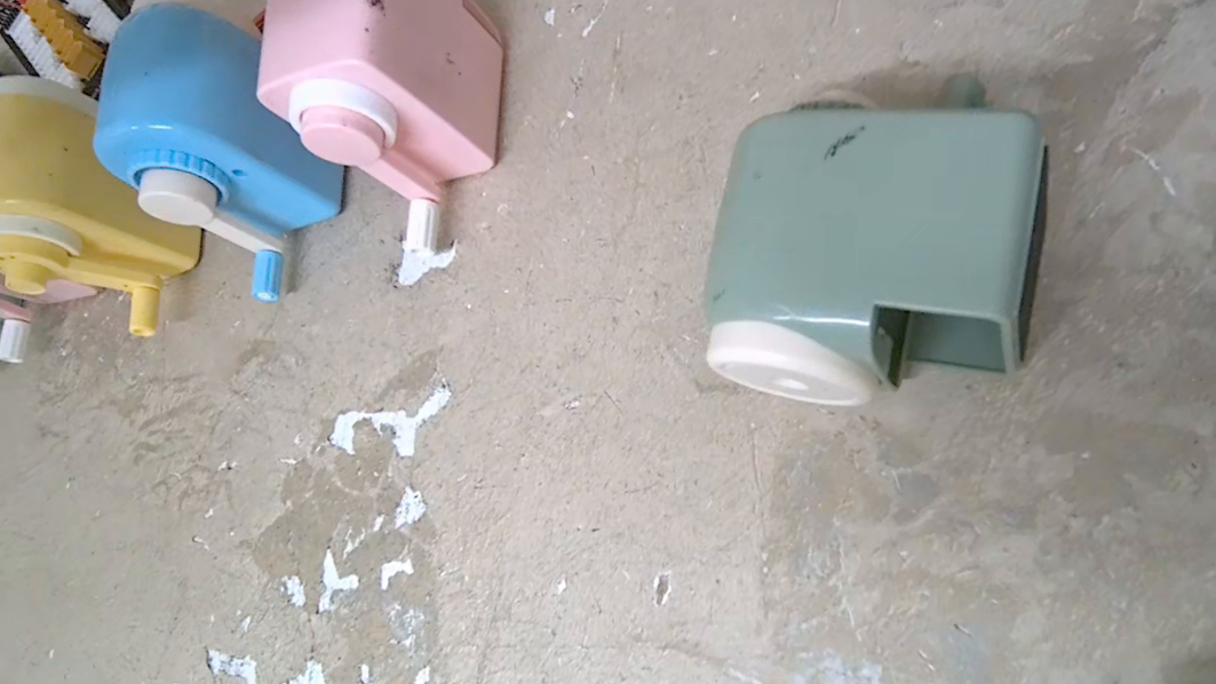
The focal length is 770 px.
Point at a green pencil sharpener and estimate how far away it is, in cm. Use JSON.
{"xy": [877, 256], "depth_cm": 18.6}
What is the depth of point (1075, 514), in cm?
20.9
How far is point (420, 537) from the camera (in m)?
0.295
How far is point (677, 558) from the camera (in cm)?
25.2
